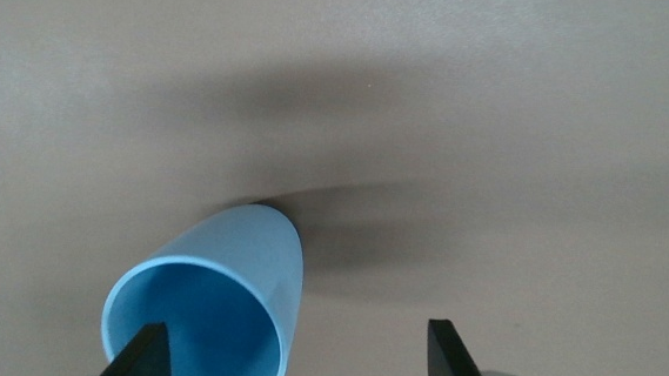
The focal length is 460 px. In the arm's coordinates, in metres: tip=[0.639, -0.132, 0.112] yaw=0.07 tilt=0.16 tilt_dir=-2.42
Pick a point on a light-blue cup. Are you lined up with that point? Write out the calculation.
Light-blue cup: pixel (222, 286)
Spot straight below the gripper: (334, 222)
Offset right in the picture ≈ -0.065 m
Offset up in the picture ≈ -0.036 m
Picture right, in the arm's axes = (cos(yaw), sin(yaw)) = (cos(0.07), sin(0.07)) = (0.998, 0.070)
Picture up, in the arm's axes = (-sin(yaw), cos(yaw)) = (-0.070, 0.998)
Move = offset right × picture right + offset up × picture up = -0.065 × (0.998, 0.070) + (-0.036) × (-0.070, 0.998) = (-0.062, -0.040) m
Goal = tip + move = (0.639, -0.132) + (-0.062, -0.040) = (0.577, -0.172) m
Distance to move = √((-0.062)² + (-0.040)²) = 0.074 m
Lined up (within 0.02 m)? 0.074 ≥ 0.02, so no
